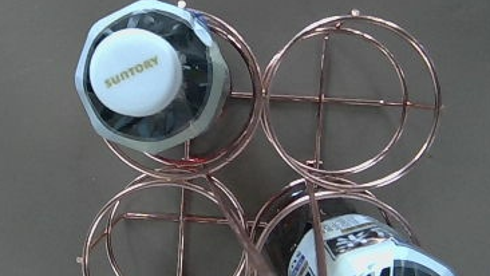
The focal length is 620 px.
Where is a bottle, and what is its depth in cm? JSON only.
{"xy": [153, 74], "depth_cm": 22.2}
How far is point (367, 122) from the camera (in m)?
0.417
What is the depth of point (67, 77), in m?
0.427
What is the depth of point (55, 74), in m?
0.427
